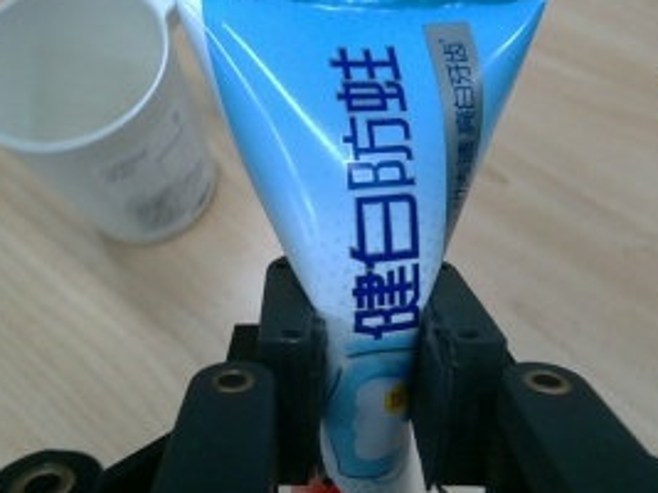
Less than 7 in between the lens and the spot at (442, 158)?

yes

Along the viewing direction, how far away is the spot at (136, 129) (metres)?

0.182 m

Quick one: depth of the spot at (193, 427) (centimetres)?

6.0 cm

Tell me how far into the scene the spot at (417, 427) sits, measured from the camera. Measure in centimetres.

8.7 cm

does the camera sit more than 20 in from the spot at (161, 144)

no

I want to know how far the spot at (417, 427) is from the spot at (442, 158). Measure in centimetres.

4.3 cm

